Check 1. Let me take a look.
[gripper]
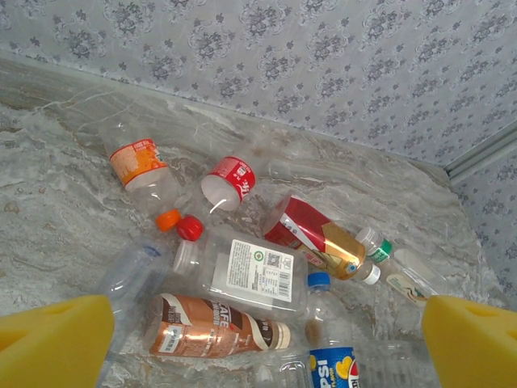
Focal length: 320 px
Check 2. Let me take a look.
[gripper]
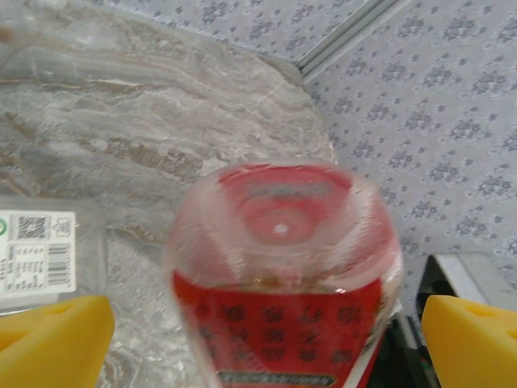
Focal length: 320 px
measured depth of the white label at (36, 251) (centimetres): 22.0
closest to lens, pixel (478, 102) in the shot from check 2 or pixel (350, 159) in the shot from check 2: pixel (478, 102) in the shot from check 2
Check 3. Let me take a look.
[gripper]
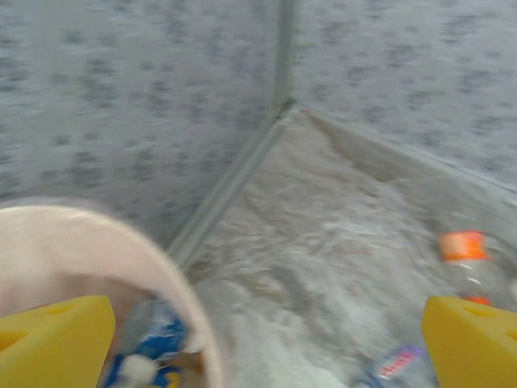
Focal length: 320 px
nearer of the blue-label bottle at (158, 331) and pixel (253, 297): blue-label bottle at (158, 331)
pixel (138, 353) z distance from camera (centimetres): 31.7
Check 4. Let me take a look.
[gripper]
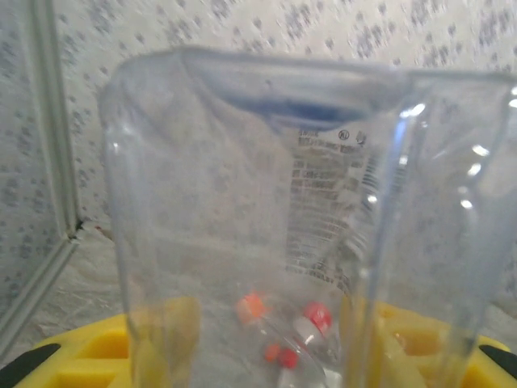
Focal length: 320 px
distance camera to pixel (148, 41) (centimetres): 49.6
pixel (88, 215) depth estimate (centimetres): 71.3
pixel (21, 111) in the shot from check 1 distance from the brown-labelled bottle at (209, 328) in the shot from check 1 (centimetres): 36.3
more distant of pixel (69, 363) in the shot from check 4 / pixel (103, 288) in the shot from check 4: pixel (103, 288) in the shot from check 4
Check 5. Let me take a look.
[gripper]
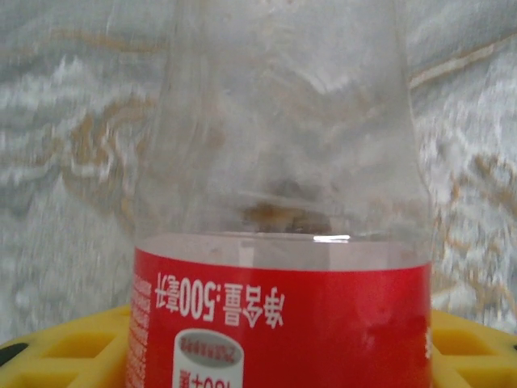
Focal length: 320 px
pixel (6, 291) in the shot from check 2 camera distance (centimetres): 20.1
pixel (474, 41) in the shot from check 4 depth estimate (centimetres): 48.8
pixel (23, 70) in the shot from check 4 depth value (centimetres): 47.4
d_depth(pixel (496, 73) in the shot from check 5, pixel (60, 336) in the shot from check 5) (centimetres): 4.3
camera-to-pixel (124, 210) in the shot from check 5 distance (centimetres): 10.5
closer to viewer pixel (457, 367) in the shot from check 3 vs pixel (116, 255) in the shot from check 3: pixel (457, 367) in the shot from check 3
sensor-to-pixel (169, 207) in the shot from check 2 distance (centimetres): 36.3
